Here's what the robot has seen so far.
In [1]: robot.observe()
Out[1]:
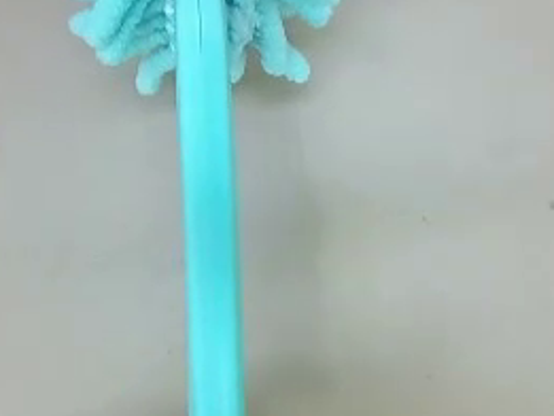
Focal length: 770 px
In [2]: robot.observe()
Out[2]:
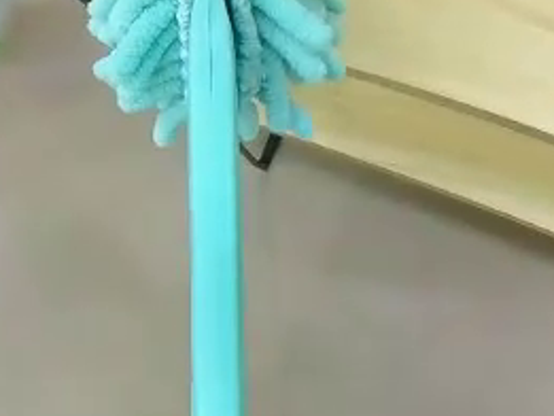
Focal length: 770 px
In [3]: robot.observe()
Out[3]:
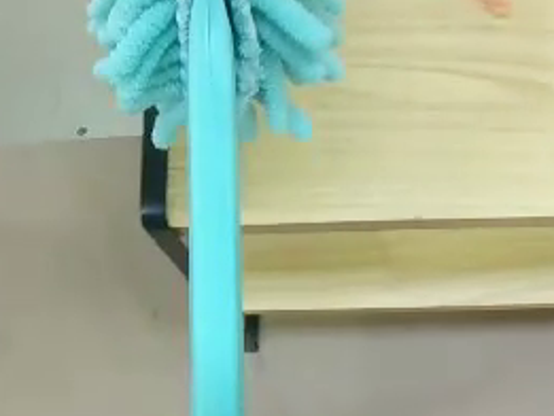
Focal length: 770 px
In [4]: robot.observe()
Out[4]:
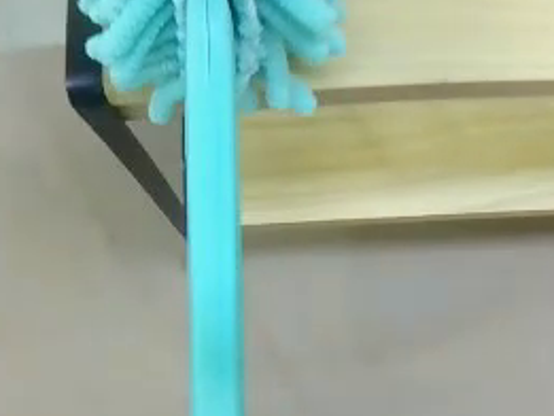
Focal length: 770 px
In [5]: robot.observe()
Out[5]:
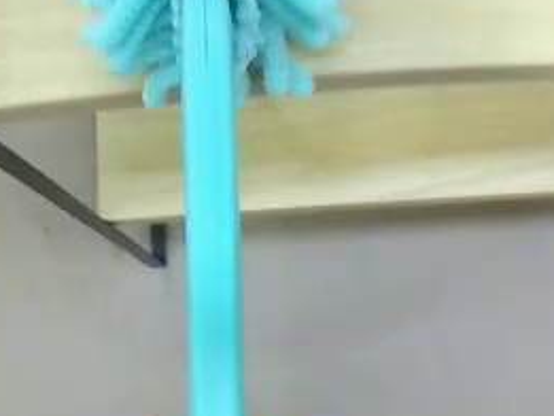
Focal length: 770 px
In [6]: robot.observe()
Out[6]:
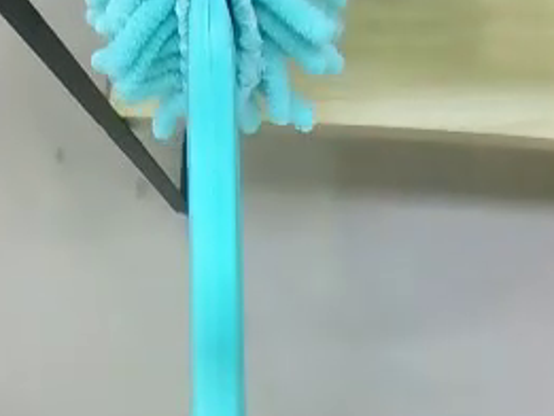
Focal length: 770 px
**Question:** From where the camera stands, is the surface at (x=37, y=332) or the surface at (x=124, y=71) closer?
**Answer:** Going with the surface at (x=124, y=71).

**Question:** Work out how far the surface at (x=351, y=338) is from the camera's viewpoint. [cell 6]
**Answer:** It's about 44.0cm away.

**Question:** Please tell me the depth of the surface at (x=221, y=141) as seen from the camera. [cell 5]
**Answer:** 13.5cm from the camera.

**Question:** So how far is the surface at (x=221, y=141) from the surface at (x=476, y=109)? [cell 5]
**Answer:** Roughly 29.5cm in a straight line.

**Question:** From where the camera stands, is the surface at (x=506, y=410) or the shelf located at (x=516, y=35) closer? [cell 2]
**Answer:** The shelf located at (x=516, y=35) is nearer the lens.

